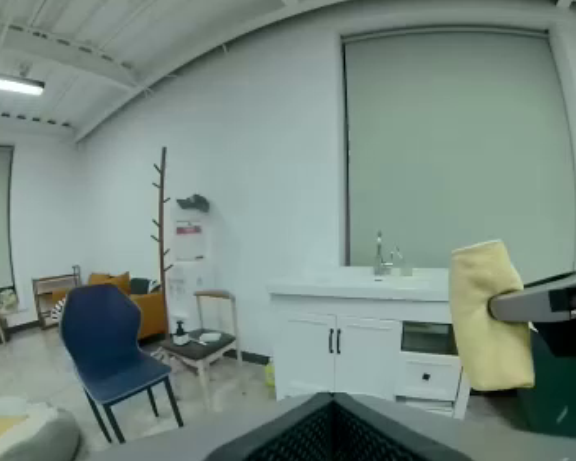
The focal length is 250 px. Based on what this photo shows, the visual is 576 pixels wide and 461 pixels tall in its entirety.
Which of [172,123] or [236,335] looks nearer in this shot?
[236,335]

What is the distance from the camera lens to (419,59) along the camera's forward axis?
4.942 feet

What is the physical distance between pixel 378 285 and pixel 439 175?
926mm

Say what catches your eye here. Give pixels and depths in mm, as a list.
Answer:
- cabinet (352,349): 1033 mm
- cloth (480,283): 186 mm

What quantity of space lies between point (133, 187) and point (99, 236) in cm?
112.1

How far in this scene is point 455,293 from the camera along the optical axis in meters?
0.20

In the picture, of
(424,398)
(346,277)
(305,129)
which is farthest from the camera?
(305,129)

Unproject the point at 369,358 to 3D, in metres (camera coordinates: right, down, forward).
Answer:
(0.365, 0.591, 0.997)

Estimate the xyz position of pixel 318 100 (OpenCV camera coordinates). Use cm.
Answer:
(19.4, -93.9, 170.2)

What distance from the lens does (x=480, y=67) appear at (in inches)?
51.43

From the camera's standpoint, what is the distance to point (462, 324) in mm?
192

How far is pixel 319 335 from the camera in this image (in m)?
1.11

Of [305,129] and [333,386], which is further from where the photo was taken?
[305,129]

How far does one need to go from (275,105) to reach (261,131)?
0.23 meters

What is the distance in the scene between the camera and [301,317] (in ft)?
3.78

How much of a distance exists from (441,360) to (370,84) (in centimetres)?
185.1

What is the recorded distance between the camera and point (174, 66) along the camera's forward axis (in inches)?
90.29

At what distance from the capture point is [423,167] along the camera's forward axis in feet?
4.86
